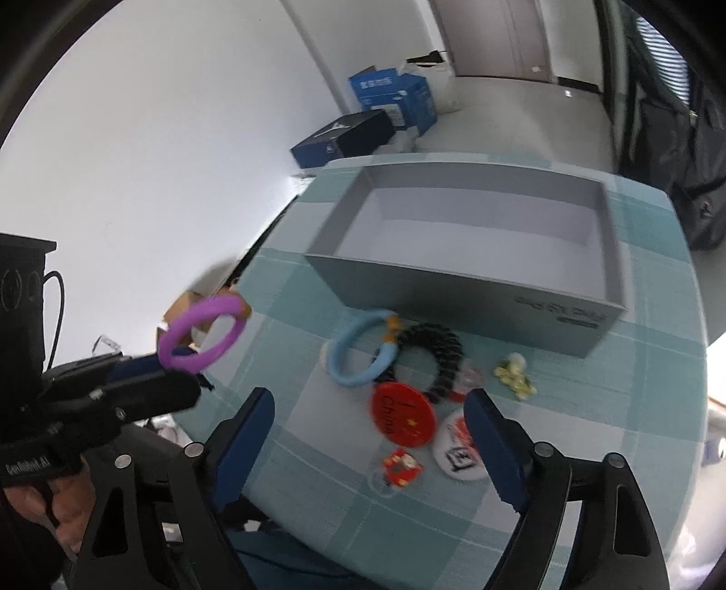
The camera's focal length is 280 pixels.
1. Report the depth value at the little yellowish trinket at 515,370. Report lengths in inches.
around 5.6 in
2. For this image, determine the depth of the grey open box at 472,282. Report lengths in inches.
around 4.9 in
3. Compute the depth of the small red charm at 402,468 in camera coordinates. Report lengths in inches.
around 5.2 in
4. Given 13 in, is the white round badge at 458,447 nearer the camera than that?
yes
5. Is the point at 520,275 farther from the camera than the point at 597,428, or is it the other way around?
the point at 520,275
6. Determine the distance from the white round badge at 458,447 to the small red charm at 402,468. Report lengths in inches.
around 1.3 in
